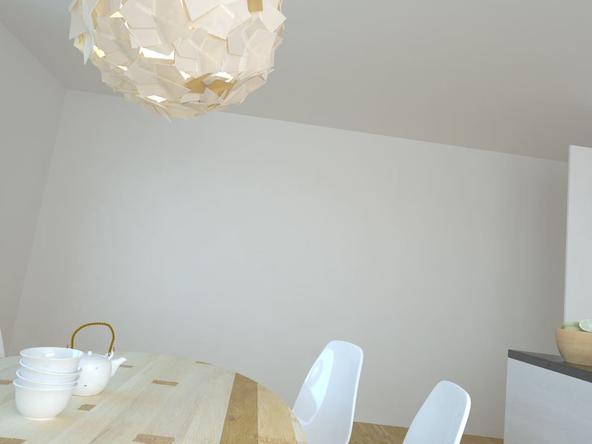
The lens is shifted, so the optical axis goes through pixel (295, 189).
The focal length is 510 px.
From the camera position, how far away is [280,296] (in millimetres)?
4761

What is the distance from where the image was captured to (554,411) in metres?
2.16

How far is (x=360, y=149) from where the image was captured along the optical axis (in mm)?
5069

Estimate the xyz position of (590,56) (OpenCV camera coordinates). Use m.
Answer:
(1.78, -0.80, 3.09)

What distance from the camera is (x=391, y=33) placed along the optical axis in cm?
312

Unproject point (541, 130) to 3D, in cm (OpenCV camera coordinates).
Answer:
(212, -51, 441)

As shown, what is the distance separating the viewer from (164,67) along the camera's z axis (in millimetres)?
1363

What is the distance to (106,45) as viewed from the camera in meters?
1.38

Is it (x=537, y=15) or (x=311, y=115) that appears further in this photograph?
(x=311, y=115)

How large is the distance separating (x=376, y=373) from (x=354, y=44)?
9.85 ft

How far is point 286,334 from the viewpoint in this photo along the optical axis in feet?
15.4

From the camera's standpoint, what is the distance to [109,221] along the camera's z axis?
4.76 meters

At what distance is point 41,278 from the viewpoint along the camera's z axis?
4.63 m

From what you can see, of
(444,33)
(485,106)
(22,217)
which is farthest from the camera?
(22,217)

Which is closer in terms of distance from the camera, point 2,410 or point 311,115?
point 2,410

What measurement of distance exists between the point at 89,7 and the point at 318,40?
2.17 meters

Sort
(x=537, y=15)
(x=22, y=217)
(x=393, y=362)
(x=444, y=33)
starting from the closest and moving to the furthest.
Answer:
1. (x=537, y=15)
2. (x=444, y=33)
3. (x=22, y=217)
4. (x=393, y=362)

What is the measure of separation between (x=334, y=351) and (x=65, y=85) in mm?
3813

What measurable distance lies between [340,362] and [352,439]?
80.4 inches

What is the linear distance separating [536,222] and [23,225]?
4.79 meters

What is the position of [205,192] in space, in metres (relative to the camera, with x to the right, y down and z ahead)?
(-0.86, 0.02, 4.88)

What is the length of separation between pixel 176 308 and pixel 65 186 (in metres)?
1.54

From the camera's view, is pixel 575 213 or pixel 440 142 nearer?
pixel 575 213
